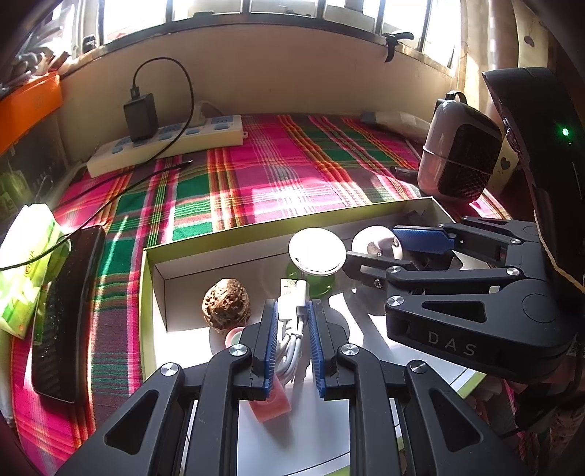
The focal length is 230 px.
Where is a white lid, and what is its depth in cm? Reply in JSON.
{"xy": [315, 250], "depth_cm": 13.2}
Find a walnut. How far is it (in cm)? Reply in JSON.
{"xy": [226, 303], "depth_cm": 10.9}
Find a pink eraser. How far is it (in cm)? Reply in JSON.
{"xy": [277, 404], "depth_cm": 8.8}
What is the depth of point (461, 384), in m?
0.102
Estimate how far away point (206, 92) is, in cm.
31.5
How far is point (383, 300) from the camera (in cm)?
14.9
